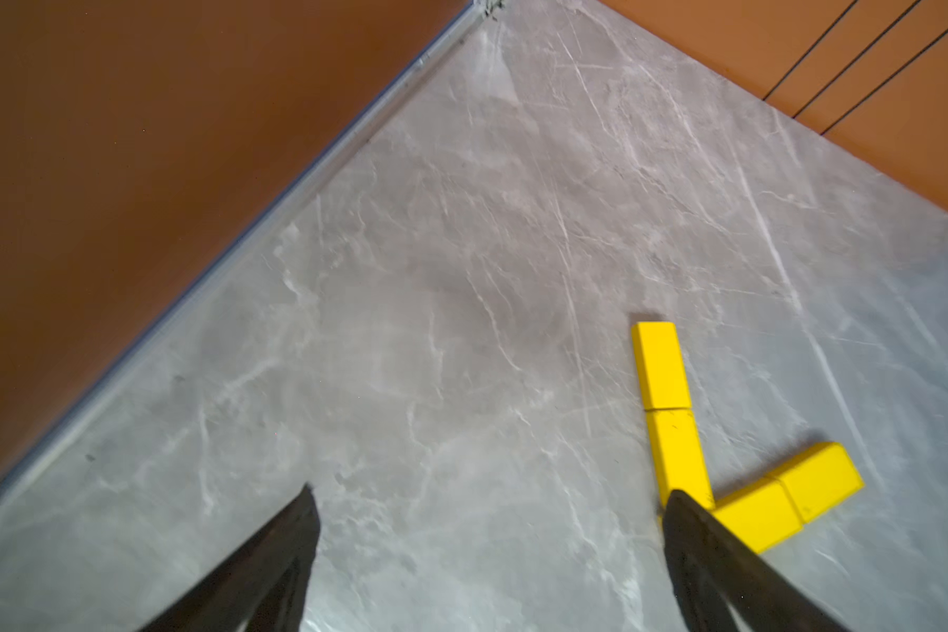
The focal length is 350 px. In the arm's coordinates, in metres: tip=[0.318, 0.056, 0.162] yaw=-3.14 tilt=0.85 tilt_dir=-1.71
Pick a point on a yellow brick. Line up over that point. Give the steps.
Yellow brick: at (819, 477)
Where the gripper would land: (459, 479)
Gap right in the image ≈ 0.255 m
Gap up in the image ≈ 0.001 m
Image right, in the arm's axes = (cos(yaw), sin(yaw)) = (cos(-3.14), sin(-3.14)) = (-1.000, -0.002)
Image up, in the arm's axes = (-sin(yaw), cos(yaw)) = (0.002, -1.000)
Move = gap right · image right + gap up · image up = 0.255 · (-1.000, -0.002) + 0.001 · (0.002, -1.000) = (-0.255, -0.002) m
New position = tip + move = (0.318, 0.056) + (-0.255, -0.002) = (0.063, 0.054) m
Distance to move = √((-0.255)² + (-0.002)²) = 0.255 m
Lined up to begin with (within 0.02 m)? 0.255 ≥ 0.02, so no
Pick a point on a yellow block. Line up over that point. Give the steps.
Yellow block: at (654, 336)
Where the gripper would land: (459, 479)
Gap right in the image ≈ 0.142 m
Gap up in the image ≈ 0.092 m
Image right, in the arm's axes = (cos(yaw), sin(yaw)) = (cos(-3.14), sin(-3.14)) = (-1.000, -0.002)
Image up, in the arm's axes = (-sin(yaw), cos(yaw)) = (0.002, -1.000)
Move = gap right · image right + gap up · image up = 0.142 · (-1.000, -0.002) + 0.092 · (0.002, -1.000) = (-0.142, -0.092) m
New position = tip + move = (0.318, 0.056) + (-0.142, -0.092) = (0.176, -0.036) m
Distance to move = √((-0.142)² + (-0.092)²) = 0.169 m
Lined up to begin with (within 0.02 m)? 0.169 ≥ 0.02, so no
